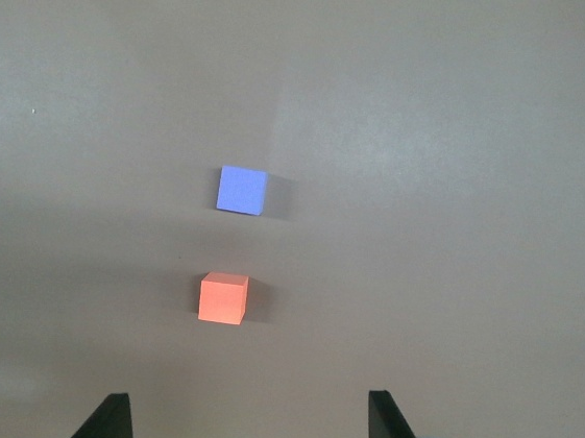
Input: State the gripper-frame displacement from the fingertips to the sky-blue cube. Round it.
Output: 3cm to the left / 10cm up / 41cm forward
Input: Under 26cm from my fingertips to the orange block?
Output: no
